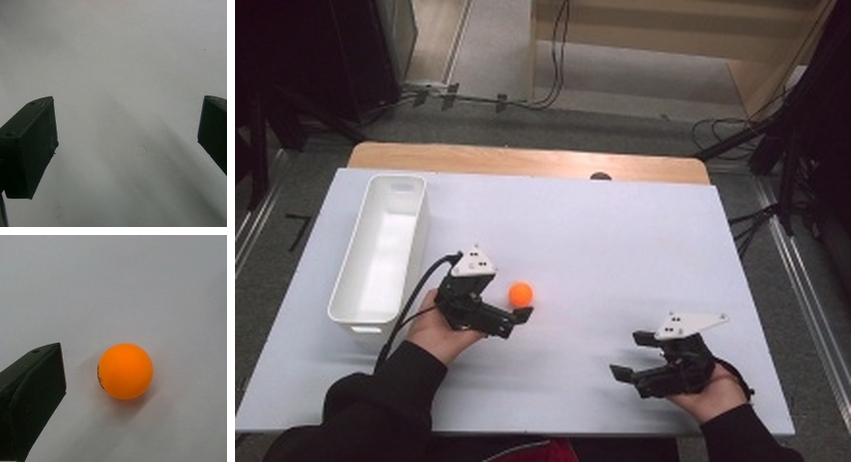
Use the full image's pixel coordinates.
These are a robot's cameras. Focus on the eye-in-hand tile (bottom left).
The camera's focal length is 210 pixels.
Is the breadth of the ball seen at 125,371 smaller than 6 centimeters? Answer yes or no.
Yes.
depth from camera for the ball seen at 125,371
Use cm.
I'd estimate 13.9 centimeters.
